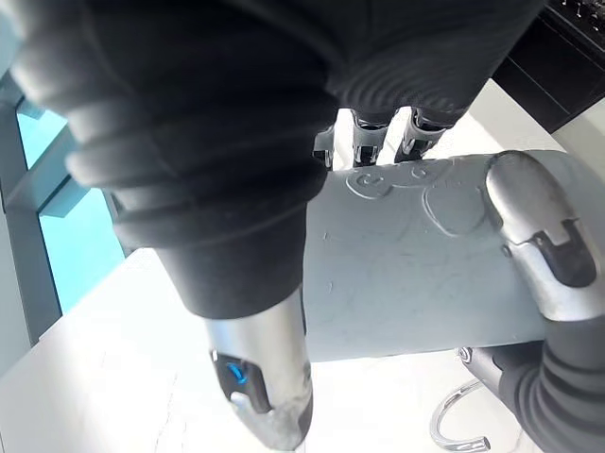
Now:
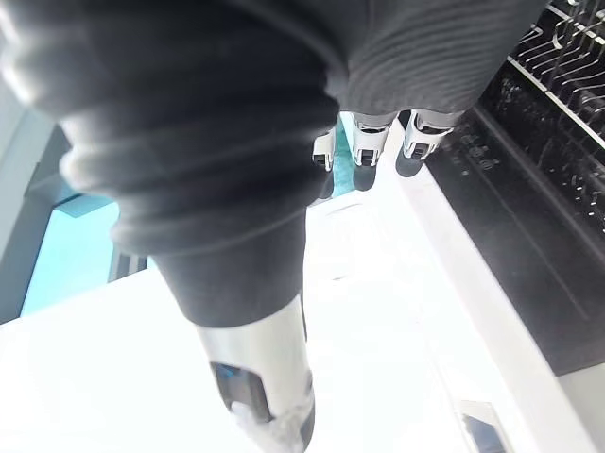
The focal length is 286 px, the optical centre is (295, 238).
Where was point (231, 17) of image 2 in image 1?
on the gripper
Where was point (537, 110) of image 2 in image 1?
out of view
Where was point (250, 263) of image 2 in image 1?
on the gripper
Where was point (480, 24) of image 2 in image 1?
on the gripper
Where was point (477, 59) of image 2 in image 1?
on the gripper
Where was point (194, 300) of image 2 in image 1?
on the gripper
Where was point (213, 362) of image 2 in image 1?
on the gripper
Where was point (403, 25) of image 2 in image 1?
on the gripper
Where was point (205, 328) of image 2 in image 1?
on the gripper
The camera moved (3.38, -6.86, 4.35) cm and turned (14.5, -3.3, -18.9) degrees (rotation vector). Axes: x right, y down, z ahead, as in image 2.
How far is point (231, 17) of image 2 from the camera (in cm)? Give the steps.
Match in image 1: it moves with the camera, so can't triangulate
Depth ≈ 4.6 cm
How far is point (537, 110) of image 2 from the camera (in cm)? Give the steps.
Match in image 1: out of view, so can't triangulate
Depth ≈ 39.3 cm
